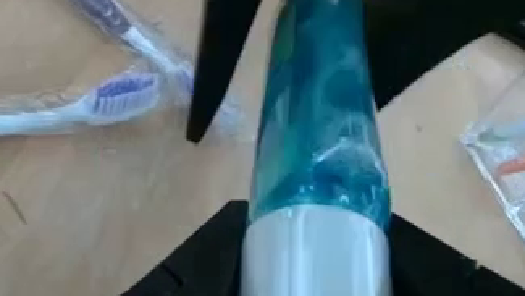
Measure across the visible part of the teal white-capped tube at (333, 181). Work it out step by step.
Actual size ≈ 2.2 cm
Edges: (252, 185), (387, 179)
Size in pixels = sqrt((387 - 252)^2 + (185 - 179)^2) = 135 px
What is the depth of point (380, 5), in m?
0.143
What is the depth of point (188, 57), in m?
0.257
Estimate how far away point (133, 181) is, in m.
0.189
